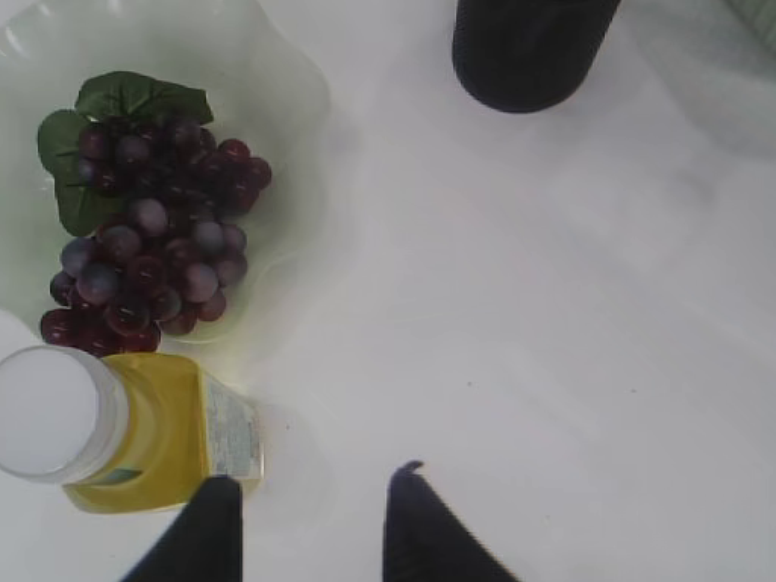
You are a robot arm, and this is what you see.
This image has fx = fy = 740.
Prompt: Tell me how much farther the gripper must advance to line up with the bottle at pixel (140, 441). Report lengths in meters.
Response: about 0.114 meters

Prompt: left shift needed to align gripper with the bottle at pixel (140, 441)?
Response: yep

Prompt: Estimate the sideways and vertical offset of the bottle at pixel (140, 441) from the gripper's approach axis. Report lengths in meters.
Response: left by 0.055 meters, down by 0.048 meters

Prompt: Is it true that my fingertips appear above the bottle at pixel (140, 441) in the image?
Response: nope

